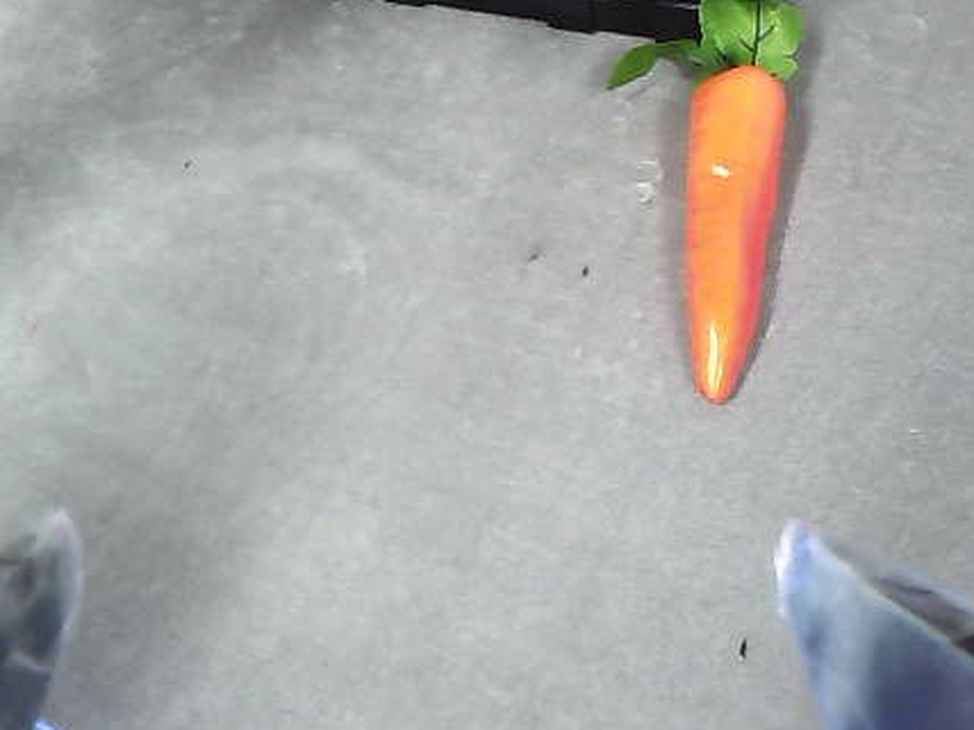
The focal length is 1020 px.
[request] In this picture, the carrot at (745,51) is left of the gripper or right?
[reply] right
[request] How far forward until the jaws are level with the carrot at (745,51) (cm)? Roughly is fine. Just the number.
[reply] 34
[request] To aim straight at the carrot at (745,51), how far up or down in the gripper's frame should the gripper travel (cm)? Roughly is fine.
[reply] up 3
